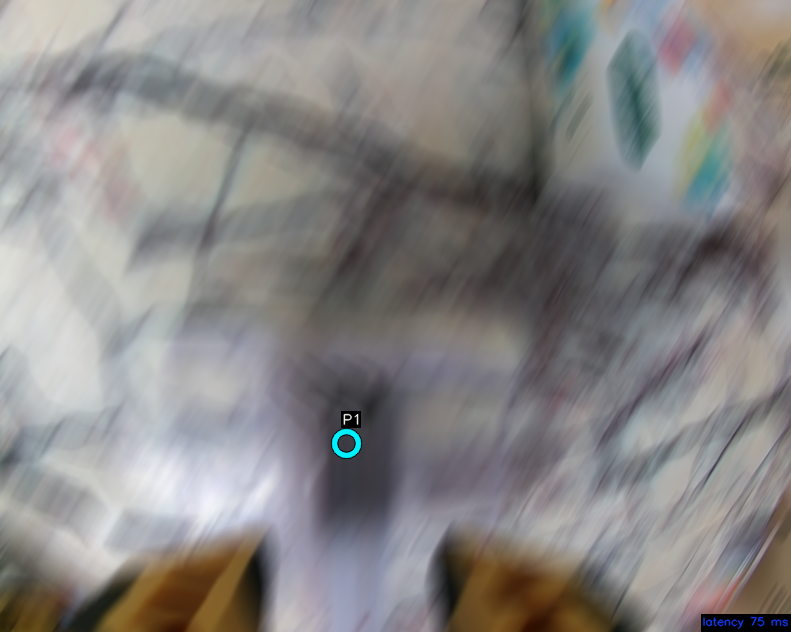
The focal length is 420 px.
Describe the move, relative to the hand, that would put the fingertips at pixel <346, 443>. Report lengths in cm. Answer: Left by 0.5 cm, up by 1.5 cm and forward by 1.4 cm.
